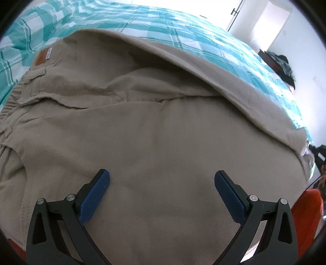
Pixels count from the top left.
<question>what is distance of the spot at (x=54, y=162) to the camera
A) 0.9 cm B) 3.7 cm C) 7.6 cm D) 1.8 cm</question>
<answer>C)</answer>
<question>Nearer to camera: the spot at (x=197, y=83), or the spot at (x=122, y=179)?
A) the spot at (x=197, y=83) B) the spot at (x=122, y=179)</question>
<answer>B)</answer>
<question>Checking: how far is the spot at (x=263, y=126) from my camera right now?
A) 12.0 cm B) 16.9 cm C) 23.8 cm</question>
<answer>B)</answer>
